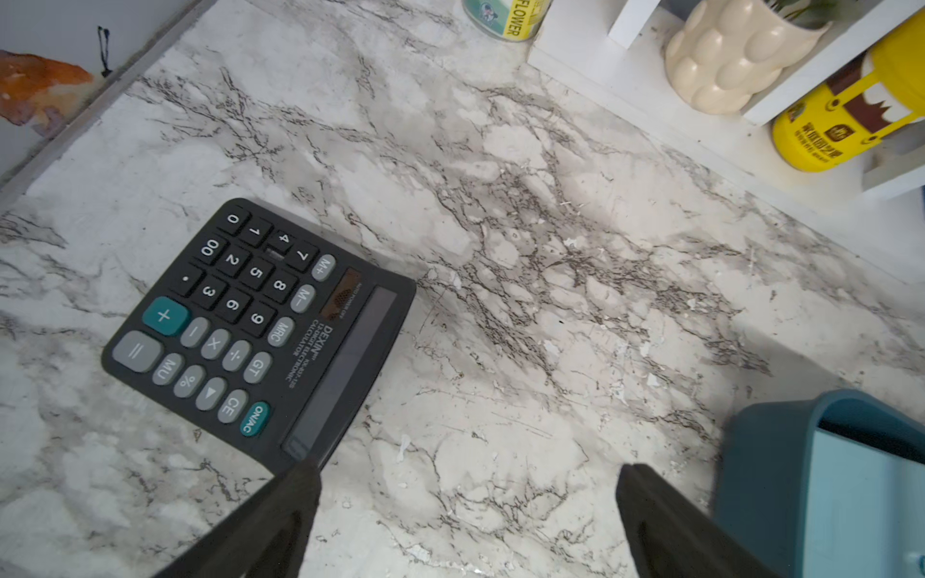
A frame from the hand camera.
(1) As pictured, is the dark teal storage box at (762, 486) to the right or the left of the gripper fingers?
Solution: right
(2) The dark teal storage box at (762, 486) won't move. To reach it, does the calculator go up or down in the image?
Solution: down
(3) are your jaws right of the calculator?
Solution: yes
